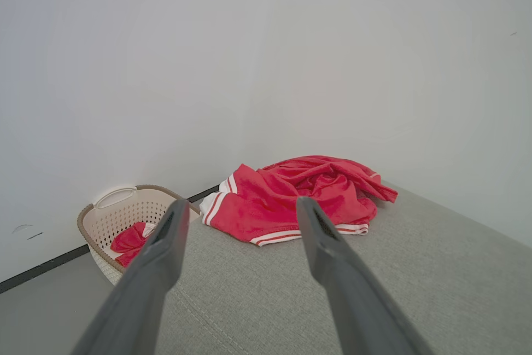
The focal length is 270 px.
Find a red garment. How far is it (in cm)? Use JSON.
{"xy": [249, 210], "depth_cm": 38.4}
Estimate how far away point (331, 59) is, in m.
0.71
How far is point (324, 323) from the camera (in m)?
0.27
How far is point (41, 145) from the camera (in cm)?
51.2
